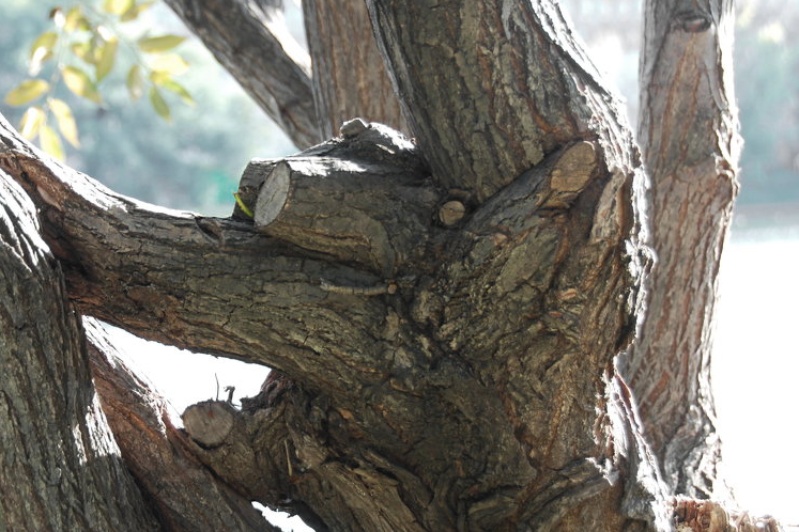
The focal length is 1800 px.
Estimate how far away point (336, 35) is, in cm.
355.2
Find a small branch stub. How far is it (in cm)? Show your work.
Position in the image: (349, 201)
Endpoints: (256, 198), (433, 203)
Apparent size = sqrt((433 - 256)^2 + (203 - 198)^2) = 177 px
Physical size ≈ 25.4 cm
Distance = focal length * physical size / apparent size = 1800 * 25.4 / 177 = 258.3 cm
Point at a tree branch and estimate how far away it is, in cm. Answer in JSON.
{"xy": [215, 254], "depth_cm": 262.7}
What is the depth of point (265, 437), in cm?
275.4
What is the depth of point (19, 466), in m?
2.47
